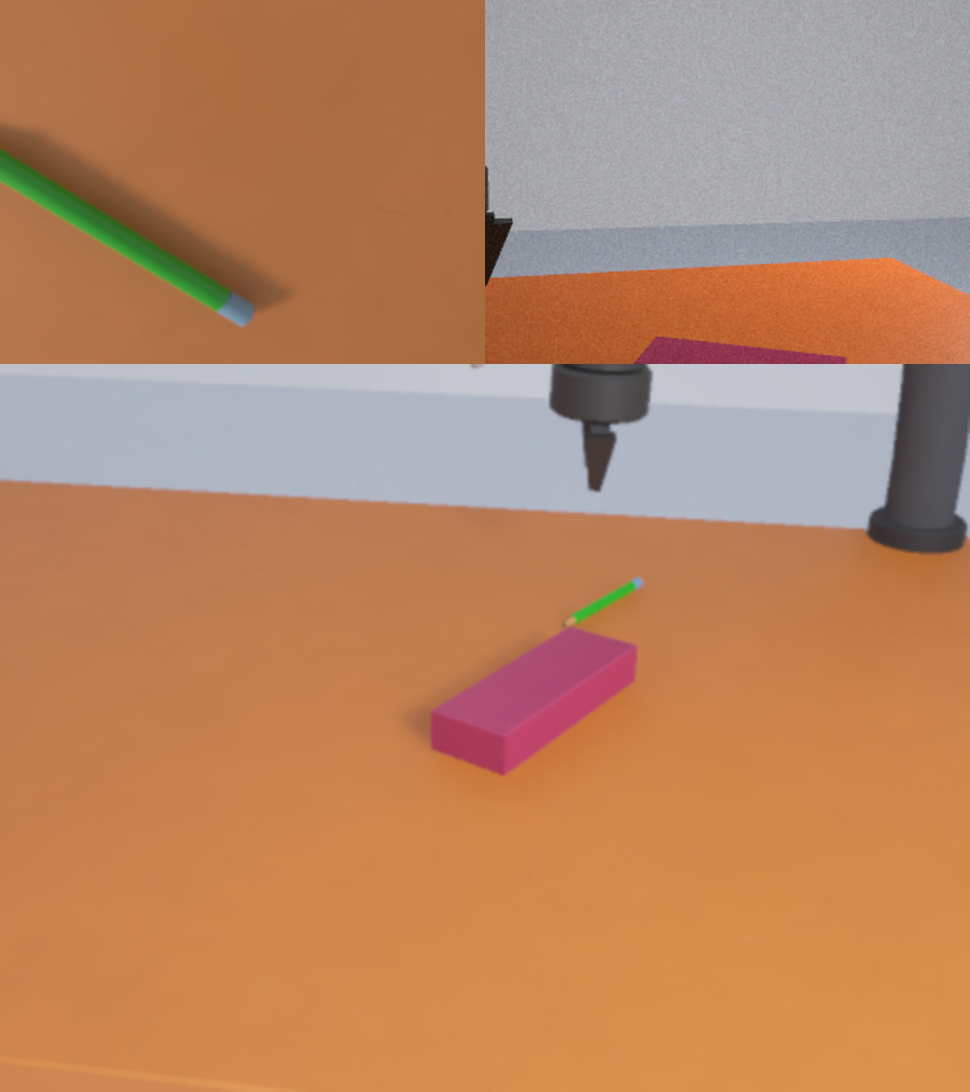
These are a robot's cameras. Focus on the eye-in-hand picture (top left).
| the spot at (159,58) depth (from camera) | 189 mm |
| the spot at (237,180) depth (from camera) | 205 mm |
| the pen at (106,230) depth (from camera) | 201 mm |
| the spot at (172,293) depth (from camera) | 221 mm |
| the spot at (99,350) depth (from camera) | 229 mm |
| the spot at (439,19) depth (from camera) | 188 mm |
